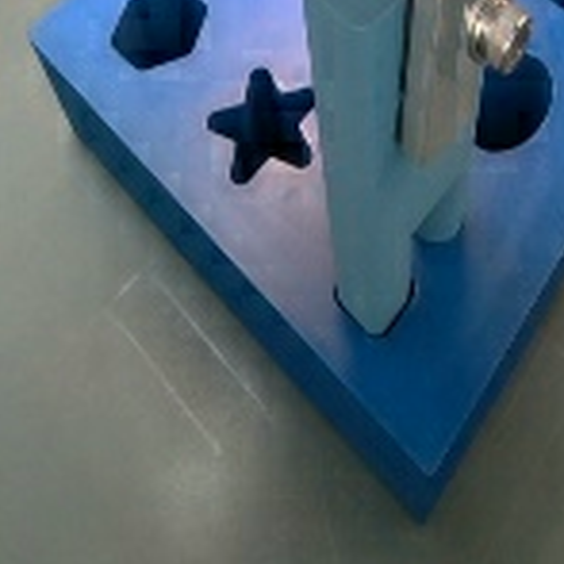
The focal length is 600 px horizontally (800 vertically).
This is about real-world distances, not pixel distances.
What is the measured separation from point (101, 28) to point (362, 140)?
0.591ft

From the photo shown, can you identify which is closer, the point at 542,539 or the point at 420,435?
the point at 420,435

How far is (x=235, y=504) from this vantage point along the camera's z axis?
23.5 centimetres

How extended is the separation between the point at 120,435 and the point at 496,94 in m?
0.189

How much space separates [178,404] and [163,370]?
0.047ft

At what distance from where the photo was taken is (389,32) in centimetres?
11.5

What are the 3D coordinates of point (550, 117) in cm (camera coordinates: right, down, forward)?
(10.5, -4.8, 22.1)

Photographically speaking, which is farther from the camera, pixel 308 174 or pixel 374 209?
pixel 308 174

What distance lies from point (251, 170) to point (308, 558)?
12.1 cm

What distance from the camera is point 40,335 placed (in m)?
0.275

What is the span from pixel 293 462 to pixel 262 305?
52mm

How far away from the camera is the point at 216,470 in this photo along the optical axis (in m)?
0.241

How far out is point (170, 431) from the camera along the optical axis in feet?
0.818

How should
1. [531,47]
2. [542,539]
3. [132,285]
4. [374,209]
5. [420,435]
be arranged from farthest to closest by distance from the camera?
[132,285], [531,47], [542,539], [420,435], [374,209]

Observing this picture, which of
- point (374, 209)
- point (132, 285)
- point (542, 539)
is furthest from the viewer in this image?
point (132, 285)

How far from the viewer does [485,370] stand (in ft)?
0.616

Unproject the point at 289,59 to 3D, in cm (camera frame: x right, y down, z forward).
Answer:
(0.3, -7.0, 25.0)

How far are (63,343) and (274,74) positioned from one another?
125mm

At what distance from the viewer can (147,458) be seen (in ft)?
0.809

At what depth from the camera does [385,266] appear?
0.175m

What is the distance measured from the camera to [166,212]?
25.5 cm

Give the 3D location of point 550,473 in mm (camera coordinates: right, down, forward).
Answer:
(101, 54, 220)
